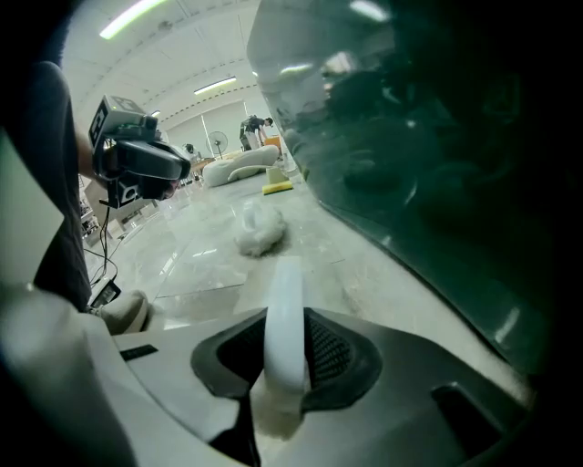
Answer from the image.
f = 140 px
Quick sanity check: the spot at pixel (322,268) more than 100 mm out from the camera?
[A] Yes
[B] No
[A] Yes
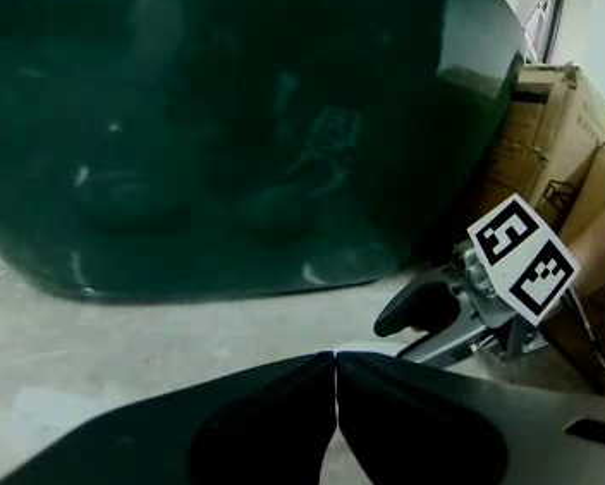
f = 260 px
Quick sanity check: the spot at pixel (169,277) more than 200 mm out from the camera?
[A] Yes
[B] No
[A] Yes
